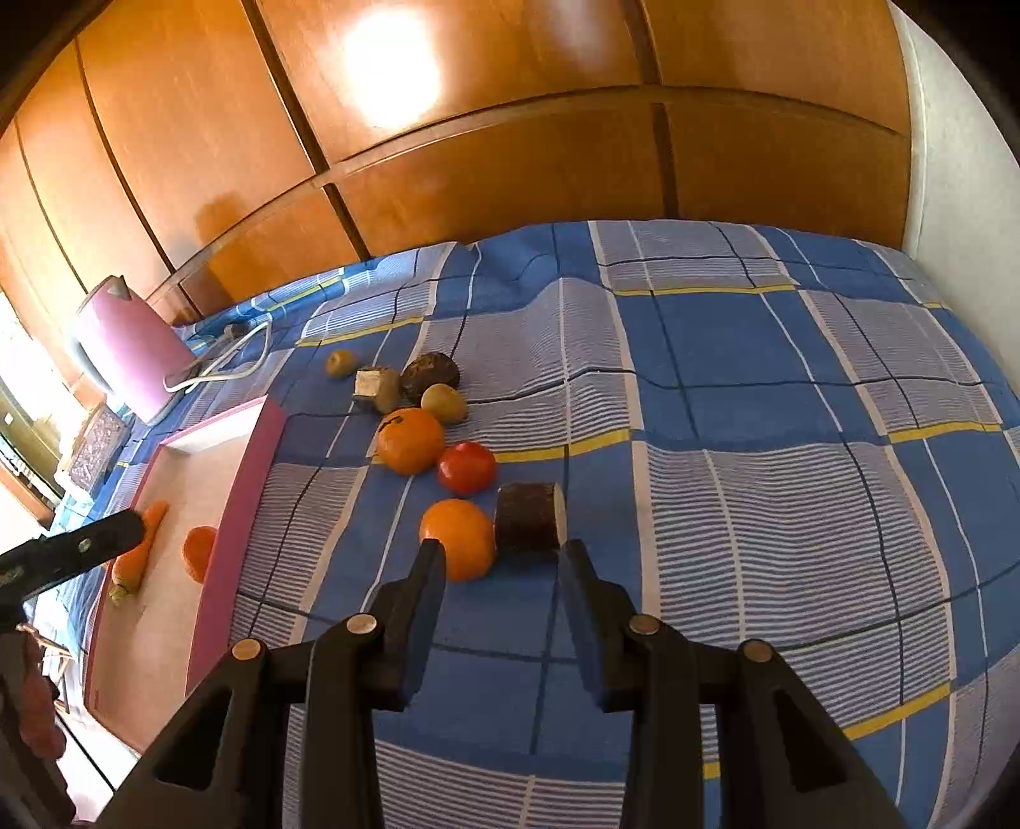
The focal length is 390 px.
Give me the width of the red tomato, please. Tell me briefly.

roughly 0.031 meters

Which is farther away in this picture, the dark cut cylinder or the wooden wardrobe? Tell me briefly.

The wooden wardrobe, it's more distant.

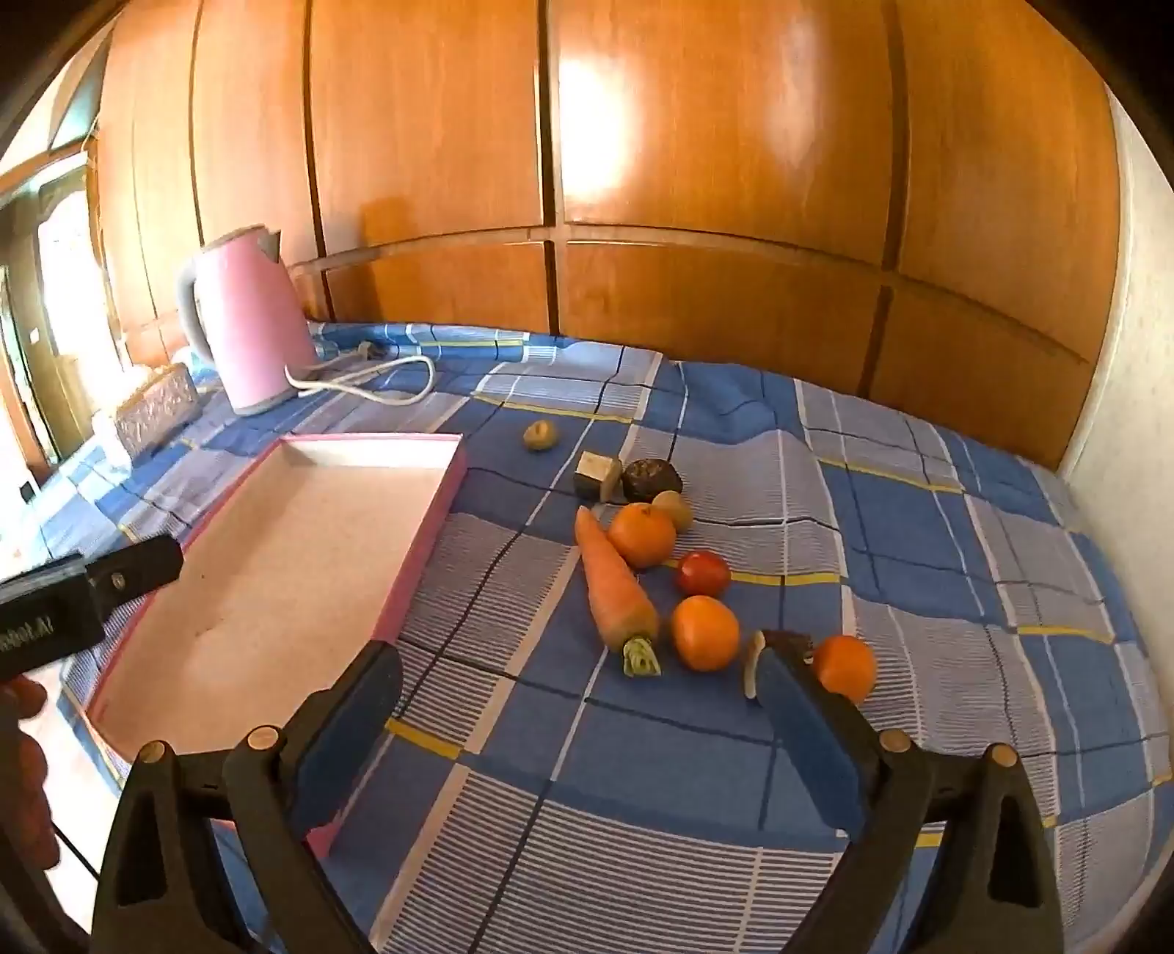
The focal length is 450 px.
Give me the width of the carrot, please. Tell me briefly.

roughly 0.027 meters

Which is farther away in this picture, the red tomato or the dark fruit at (x=651, y=479)? Tell me briefly.

The dark fruit, it's more distant.

